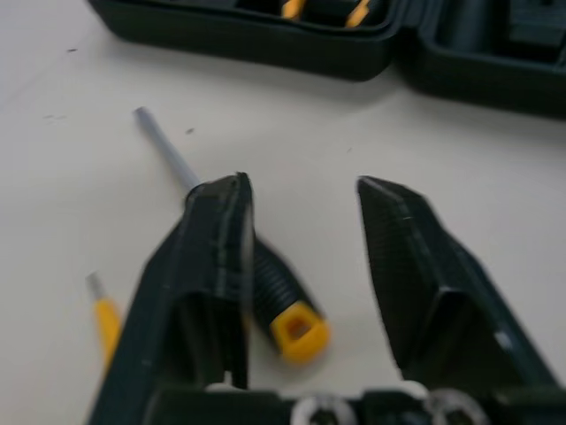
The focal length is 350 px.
The real-world distance between the slim yellow screwdriver @ column 104, row 314 and the black-and-yellow screwdriver @ column 288, row 314 is approximately 89 millimetres.
From where the picture was taken, the black-and-yellow screwdriver @ column 288, row 314 is about 135 millimetres away.
Going straight from point column 326, row 342 to point column 407, row 258 covers 81 millimetres.
The distance of point column 425, row 25 from point column 413, row 84 is about 30 millimetres.
